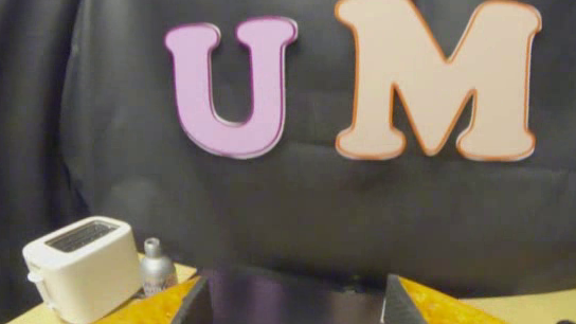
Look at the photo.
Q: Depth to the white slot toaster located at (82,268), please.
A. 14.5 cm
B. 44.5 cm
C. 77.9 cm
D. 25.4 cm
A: B
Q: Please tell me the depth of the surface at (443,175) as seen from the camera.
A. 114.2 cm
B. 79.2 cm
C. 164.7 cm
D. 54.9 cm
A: D
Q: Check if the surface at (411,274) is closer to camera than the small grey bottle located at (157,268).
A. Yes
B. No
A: B
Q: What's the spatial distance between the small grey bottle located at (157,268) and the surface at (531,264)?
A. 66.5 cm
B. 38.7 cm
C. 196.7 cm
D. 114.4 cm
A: A
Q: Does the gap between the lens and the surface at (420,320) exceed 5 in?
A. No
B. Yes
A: A
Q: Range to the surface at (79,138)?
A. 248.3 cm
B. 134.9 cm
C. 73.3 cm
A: C
